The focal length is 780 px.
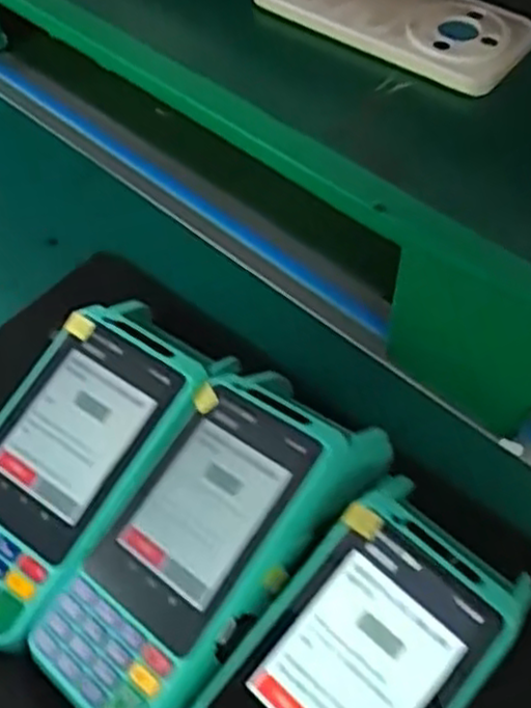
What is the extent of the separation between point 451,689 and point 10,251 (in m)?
0.41

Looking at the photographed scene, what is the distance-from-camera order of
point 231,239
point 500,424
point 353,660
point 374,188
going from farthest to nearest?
1. point 231,239
2. point 500,424
3. point 374,188
4. point 353,660

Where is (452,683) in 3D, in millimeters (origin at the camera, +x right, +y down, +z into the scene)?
(69, 121, 301)

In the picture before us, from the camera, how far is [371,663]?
0.31 metres

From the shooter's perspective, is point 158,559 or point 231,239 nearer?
point 158,559

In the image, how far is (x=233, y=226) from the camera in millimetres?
536

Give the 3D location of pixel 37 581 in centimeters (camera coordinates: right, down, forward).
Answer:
(-10.0, 9.9, 35.1)

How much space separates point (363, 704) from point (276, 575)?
58mm

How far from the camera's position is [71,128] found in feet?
1.93

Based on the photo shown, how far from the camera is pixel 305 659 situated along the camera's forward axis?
0.31m

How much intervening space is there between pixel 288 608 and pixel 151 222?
30.0cm

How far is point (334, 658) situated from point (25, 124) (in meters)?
0.46

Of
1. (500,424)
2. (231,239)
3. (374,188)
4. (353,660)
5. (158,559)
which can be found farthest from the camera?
(231,239)

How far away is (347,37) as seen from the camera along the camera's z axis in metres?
0.46

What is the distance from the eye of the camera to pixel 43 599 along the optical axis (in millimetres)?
348

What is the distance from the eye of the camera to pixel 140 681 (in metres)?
0.32

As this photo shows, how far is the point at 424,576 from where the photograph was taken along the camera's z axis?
12.46 inches

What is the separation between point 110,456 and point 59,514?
0.03 m

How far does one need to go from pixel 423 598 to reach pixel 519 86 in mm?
291

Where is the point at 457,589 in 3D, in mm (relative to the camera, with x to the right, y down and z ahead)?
(74, 90, 313)

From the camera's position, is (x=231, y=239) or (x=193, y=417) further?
(x=231, y=239)

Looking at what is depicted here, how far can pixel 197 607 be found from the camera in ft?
1.07
